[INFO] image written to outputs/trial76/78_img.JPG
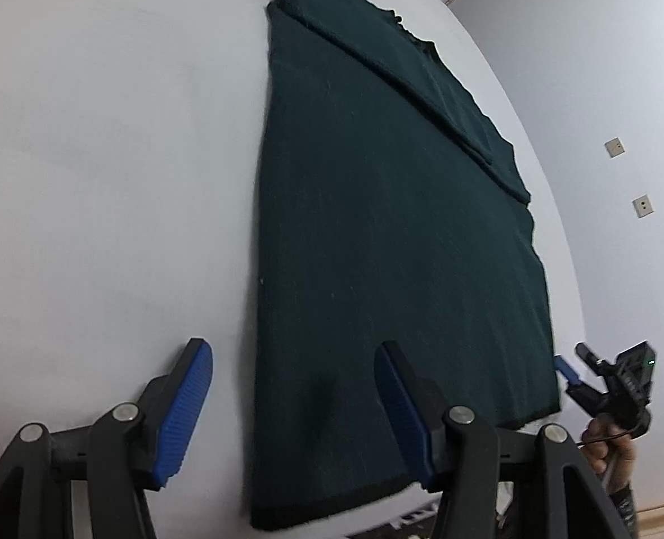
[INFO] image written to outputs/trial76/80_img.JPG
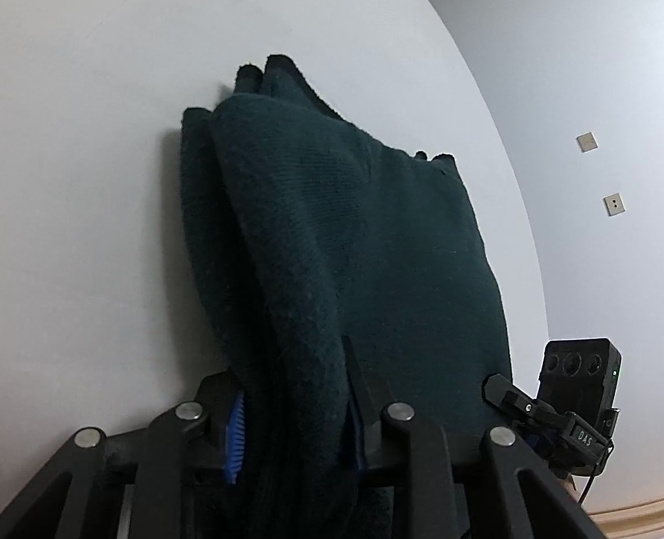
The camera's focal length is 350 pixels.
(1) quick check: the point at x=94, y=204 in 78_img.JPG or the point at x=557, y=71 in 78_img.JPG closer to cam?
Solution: The point at x=94, y=204 in 78_img.JPG
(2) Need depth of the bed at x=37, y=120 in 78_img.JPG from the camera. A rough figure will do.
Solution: 9 centimeters
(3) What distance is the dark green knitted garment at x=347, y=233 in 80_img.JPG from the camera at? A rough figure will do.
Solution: 13 centimeters
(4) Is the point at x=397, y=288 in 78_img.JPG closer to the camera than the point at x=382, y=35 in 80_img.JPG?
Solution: Yes
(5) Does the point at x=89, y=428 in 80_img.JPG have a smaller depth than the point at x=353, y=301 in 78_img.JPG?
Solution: Yes
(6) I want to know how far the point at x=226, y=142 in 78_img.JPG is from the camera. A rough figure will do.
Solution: 15 centimeters
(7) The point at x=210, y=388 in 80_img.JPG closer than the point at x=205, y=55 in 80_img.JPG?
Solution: Yes
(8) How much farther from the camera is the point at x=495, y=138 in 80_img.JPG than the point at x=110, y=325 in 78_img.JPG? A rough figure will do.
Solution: 71 centimeters
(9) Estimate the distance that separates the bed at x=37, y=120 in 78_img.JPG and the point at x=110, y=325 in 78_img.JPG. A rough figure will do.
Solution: 9 centimeters
